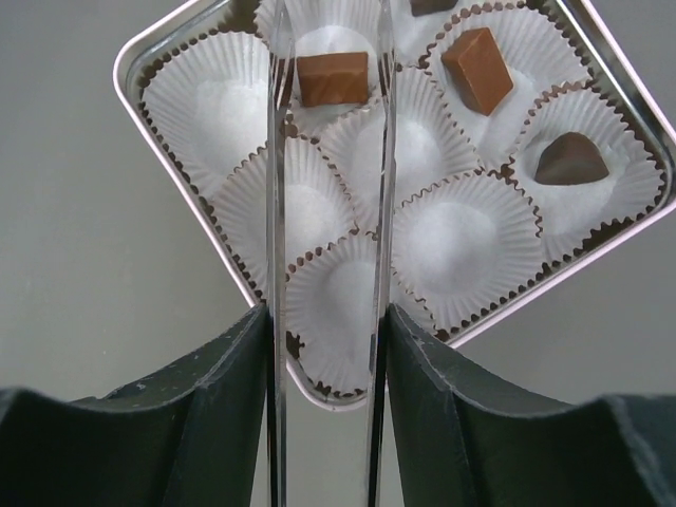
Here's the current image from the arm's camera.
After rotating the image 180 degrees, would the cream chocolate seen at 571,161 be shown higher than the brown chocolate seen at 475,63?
Yes
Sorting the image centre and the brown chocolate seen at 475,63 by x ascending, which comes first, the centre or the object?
The centre
